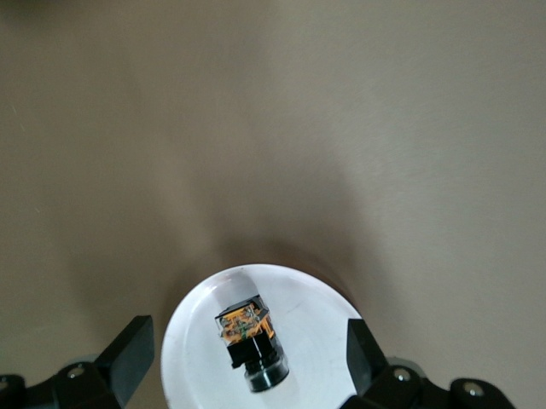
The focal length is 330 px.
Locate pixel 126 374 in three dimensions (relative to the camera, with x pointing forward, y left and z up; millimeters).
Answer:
(122, 55, -63)

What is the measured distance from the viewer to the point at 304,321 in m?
0.273

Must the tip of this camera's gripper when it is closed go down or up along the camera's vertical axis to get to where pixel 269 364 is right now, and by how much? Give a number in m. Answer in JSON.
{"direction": "down", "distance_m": 0.063}

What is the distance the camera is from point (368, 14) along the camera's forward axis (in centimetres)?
25.6

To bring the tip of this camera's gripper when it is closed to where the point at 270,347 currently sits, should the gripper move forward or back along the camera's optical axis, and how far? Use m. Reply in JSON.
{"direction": "forward", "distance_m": 0.092}

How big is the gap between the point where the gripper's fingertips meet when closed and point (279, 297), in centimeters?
11.4

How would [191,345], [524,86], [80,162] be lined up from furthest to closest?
[80,162] > [191,345] > [524,86]

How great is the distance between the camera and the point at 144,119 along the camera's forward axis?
0.980 feet

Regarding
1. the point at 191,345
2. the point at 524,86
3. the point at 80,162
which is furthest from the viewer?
the point at 80,162

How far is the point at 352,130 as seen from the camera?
0.859ft

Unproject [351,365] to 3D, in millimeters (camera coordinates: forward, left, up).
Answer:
(138, -32, -67)

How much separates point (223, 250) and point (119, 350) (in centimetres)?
16.9

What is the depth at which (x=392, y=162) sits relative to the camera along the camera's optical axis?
0.256 meters

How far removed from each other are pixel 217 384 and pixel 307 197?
18.3cm

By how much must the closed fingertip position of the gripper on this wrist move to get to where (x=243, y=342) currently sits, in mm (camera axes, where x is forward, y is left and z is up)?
(90, 14, -45)

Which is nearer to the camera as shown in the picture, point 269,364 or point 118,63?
point 269,364

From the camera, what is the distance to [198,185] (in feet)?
0.951

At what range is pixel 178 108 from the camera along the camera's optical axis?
0.291m

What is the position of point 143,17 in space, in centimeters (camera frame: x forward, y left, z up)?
(29.5, 11.9, 17.1)

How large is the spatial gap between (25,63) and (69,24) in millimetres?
62

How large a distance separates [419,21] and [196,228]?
0.801 ft

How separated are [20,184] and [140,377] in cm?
29.5

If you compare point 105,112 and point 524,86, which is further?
point 105,112

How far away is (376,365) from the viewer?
0.114 meters

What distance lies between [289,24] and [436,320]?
264 millimetres

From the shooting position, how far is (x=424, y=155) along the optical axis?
252 mm

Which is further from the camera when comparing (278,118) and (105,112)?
(105,112)
